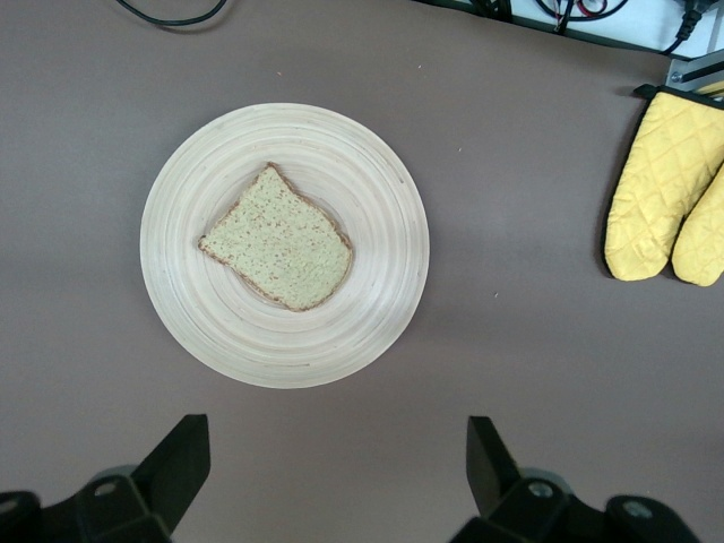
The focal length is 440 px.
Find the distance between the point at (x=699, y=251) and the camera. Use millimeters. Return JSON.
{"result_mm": 548}
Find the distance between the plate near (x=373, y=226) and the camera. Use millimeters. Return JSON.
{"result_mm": 498}
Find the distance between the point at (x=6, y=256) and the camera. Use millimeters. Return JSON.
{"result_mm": 461}
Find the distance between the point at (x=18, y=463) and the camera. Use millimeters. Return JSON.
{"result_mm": 494}
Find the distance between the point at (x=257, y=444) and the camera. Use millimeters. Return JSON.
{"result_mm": 533}
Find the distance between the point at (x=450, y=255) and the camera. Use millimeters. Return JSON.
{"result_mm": 532}
